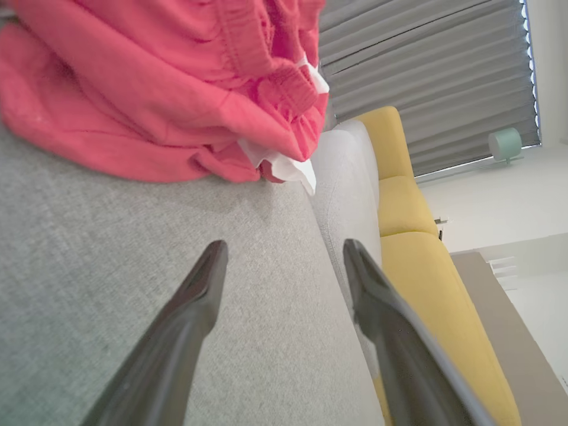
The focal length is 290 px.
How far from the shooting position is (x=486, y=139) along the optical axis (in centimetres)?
326.0

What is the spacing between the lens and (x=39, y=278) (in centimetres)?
9.3

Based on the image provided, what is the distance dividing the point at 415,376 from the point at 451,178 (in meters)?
3.572

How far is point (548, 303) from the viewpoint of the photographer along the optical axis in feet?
4.966

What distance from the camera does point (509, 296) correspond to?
166.5cm

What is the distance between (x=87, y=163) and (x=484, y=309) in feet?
5.626

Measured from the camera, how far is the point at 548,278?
1.679 metres

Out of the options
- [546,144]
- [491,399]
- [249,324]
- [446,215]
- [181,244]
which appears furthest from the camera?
[546,144]

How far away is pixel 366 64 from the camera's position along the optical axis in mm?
3279

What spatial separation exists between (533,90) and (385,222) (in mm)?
2622

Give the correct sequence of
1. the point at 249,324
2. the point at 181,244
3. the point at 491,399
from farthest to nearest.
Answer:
1. the point at 491,399
2. the point at 249,324
3. the point at 181,244

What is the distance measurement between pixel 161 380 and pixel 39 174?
0.090m

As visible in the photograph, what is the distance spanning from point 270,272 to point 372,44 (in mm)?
3642

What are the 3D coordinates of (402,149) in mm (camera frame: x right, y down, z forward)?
(1109, -588, 2742)

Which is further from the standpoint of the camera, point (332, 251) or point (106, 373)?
point (332, 251)

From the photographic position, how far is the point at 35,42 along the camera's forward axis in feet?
0.326

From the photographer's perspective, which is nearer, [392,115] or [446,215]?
[446,215]

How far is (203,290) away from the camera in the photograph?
7.9cm

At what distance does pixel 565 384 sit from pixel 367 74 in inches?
125.02

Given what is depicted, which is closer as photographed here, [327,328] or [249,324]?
[249,324]

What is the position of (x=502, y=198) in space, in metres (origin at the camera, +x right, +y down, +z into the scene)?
(1.775, -0.118, 2.318)

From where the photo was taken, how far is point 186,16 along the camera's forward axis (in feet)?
0.371

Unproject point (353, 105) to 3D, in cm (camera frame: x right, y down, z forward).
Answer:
(82.2, -126.3, 347.2)
